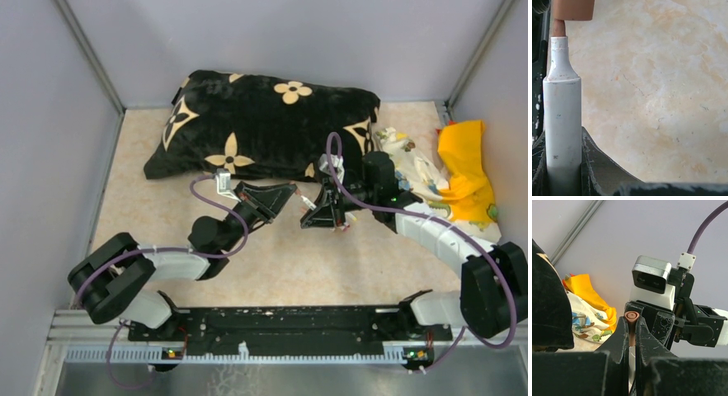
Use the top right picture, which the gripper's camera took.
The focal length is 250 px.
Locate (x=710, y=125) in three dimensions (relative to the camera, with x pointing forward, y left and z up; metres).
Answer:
(0.309, -0.088, -0.031)

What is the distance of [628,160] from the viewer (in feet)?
1.037

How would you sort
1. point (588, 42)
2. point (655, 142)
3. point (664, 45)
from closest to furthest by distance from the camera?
point (655, 142), point (664, 45), point (588, 42)

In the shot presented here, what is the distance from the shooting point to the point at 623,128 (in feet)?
1.108

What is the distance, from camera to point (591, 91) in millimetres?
379

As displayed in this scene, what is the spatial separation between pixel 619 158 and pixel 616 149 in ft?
0.043

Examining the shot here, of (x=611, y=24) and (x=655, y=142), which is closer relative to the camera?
(x=655, y=142)

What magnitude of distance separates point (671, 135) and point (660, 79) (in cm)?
8.0

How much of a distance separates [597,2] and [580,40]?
0.087m

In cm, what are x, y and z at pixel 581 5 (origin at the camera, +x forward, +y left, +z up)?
(7.5, 1.5, 2.8)

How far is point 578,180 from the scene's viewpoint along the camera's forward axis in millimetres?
92

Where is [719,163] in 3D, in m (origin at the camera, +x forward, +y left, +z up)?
(0.289, -0.091, -0.068)

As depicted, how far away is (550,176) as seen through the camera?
0.089 metres

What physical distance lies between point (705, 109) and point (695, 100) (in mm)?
16

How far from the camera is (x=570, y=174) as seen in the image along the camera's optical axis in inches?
3.55

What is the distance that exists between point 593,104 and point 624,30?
0.442ft

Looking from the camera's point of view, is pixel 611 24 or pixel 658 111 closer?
pixel 658 111

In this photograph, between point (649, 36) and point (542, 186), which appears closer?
point (542, 186)

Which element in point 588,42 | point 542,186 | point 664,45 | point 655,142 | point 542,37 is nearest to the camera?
point 542,186

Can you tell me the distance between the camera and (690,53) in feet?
1.178

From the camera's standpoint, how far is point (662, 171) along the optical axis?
0.300 meters

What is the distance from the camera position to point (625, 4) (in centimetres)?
44.0

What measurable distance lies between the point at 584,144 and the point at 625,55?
0.293 m
